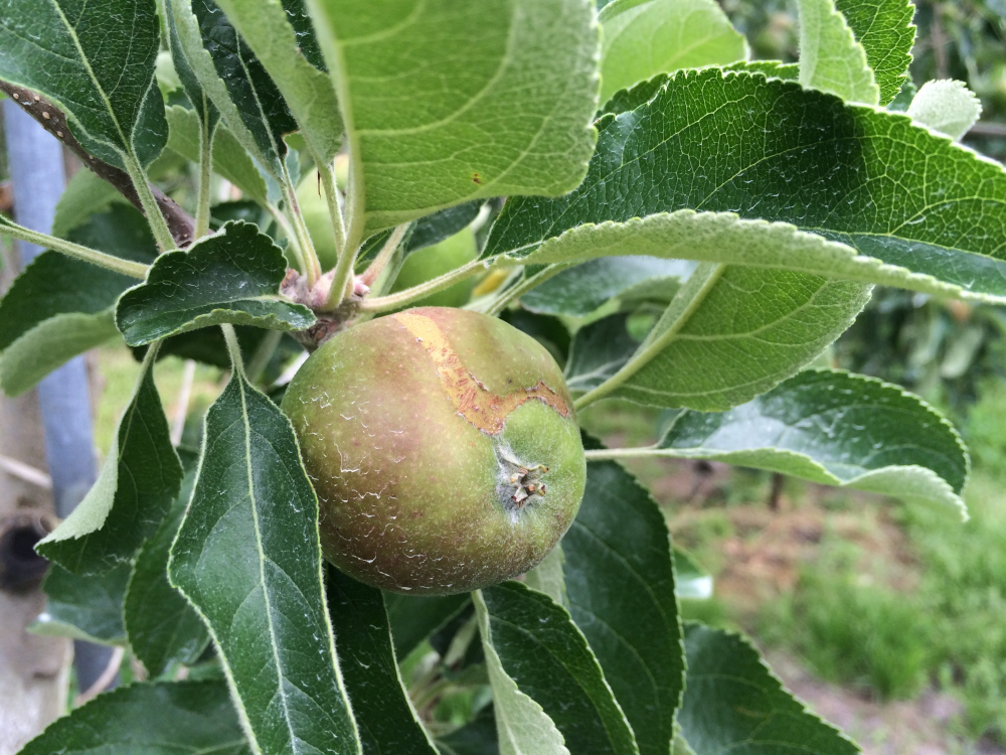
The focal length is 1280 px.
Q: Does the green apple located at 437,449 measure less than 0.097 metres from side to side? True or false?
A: True
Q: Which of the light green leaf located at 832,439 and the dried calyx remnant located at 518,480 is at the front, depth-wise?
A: dried calyx remnant
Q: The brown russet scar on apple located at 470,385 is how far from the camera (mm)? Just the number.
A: 183
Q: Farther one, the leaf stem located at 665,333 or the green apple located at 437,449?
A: leaf stem
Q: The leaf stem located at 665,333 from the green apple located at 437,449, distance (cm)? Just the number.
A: 5.8
